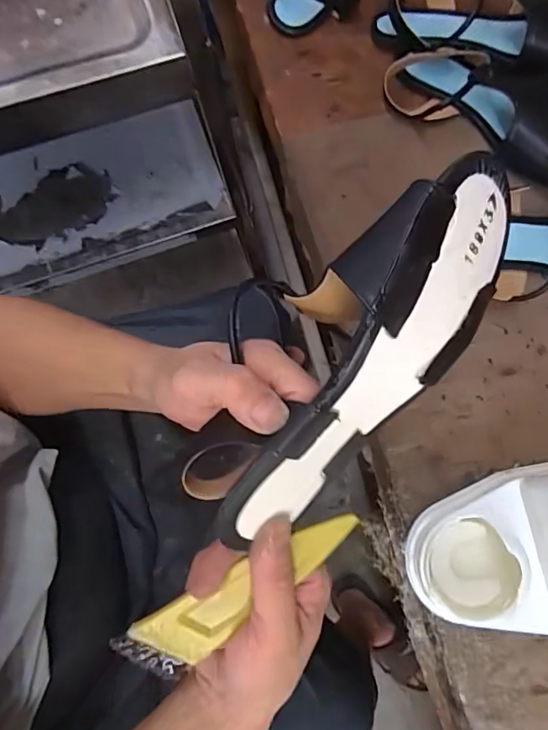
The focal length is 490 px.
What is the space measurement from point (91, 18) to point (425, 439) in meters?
0.514

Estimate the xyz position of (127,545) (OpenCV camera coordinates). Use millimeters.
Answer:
(-138, 175, 500)

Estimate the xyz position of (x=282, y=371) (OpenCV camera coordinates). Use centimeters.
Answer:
(0.6, 0.3, 25.4)

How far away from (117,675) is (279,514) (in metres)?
0.317

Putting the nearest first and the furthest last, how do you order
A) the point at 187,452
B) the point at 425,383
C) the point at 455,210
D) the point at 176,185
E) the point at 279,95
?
the point at 455,210 < the point at 425,383 < the point at 279,95 < the point at 187,452 < the point at 176,185

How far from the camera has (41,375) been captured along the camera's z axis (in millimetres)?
364

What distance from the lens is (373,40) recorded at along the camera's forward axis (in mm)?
479

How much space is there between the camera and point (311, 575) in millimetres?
280

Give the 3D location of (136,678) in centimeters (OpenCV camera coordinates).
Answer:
(-12.2, 28.7, 47.3)

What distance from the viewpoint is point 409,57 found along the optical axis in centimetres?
44.5

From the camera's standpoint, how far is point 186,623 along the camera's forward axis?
0.268m

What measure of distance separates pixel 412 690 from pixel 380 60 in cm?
103.2

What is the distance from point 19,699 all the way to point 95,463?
7.51 inches

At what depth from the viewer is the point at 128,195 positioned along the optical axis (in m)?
0.760

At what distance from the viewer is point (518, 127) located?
1.299 ft

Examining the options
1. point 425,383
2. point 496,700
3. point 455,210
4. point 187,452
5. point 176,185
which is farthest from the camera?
point 176,185

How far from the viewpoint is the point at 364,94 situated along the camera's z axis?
46.6 centimetres

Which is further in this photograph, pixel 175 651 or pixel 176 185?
pixel 176 185

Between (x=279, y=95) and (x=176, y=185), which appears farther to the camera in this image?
(x=176, y=185)

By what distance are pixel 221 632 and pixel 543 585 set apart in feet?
0.701

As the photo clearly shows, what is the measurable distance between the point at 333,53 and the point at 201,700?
55.5 centimetres

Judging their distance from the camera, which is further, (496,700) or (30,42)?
(30,42)

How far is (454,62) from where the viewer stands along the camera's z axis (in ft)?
1.487
